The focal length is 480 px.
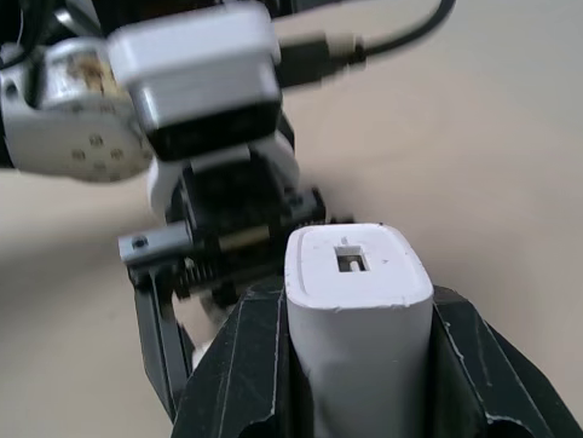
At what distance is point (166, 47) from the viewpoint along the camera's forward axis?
0.430ft

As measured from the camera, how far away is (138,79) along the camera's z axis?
13.1 centimetres

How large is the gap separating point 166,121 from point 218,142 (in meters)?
0.035

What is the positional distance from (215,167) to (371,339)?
5.31 inches

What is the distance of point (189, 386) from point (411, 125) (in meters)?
0.304

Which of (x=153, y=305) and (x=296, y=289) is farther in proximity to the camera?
(x=153, y=305)

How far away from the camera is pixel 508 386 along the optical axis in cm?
6.0

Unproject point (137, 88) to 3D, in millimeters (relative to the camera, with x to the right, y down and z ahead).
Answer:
(-42, -35, 133)

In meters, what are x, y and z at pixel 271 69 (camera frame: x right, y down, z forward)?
(-0.006, -0.044, 0.142)

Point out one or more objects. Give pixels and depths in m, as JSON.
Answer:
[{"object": "white charger", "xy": [356, 289], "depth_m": 0.068}]

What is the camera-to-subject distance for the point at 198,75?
5.26 inches

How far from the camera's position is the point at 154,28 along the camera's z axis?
13.4cm

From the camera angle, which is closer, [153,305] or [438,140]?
[153,305]

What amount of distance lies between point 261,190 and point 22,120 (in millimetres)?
126

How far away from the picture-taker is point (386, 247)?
0.079 meters

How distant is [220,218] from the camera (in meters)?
0.170

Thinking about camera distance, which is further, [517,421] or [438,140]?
[438,140]

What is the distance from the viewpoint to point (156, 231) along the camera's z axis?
164mm
